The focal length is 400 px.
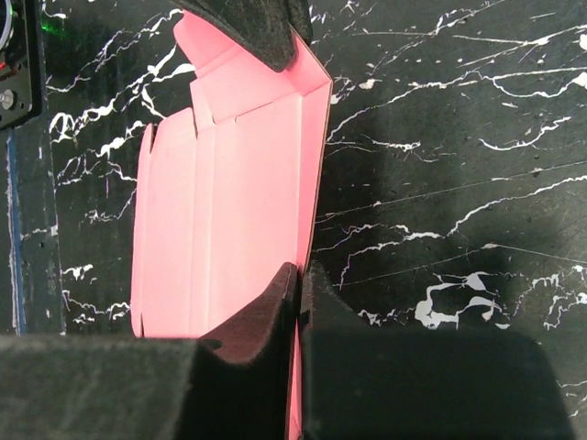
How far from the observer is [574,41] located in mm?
176

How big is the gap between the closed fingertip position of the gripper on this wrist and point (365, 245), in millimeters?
84

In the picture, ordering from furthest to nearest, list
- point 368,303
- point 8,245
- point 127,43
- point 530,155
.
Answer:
point 8,245 > point 127,43 > point 368,303 > point 530,155

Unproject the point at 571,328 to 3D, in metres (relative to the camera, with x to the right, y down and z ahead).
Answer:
(0.128, 0.050, 0.172)

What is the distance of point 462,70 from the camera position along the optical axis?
0.201m

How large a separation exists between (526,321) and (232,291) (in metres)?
0.140

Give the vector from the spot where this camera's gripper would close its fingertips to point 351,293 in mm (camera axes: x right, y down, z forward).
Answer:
(31, 23, 78)

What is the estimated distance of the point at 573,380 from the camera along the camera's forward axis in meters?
0.170

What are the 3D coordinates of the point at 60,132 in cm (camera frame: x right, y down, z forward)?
(-21.2, -8.0, 37.7)

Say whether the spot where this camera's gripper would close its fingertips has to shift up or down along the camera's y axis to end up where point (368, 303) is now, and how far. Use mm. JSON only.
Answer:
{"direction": "down", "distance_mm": 28}

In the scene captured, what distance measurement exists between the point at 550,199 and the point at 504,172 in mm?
24

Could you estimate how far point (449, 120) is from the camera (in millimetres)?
203

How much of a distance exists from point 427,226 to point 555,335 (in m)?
0.078

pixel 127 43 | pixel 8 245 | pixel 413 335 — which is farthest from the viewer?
pixel 8 245

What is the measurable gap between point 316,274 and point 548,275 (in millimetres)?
125

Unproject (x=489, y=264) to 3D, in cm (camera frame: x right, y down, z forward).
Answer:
(9.8, 2.2, 19.1)

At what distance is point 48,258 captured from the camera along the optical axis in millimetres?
377

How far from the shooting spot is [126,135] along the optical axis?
331mm

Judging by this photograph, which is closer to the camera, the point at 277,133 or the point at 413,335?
the point at 413,335

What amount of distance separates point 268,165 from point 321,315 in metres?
0.088

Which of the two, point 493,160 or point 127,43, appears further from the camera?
point 127,43

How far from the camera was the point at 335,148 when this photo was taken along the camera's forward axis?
0.236 meters

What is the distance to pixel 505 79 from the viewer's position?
19.1cm

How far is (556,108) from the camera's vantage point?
17.9cm

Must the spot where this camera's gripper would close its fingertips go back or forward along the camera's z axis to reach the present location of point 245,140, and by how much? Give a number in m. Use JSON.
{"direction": "forward", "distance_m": 0.027}

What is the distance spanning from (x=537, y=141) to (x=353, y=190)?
97 mm

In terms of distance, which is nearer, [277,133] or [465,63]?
[277,133]
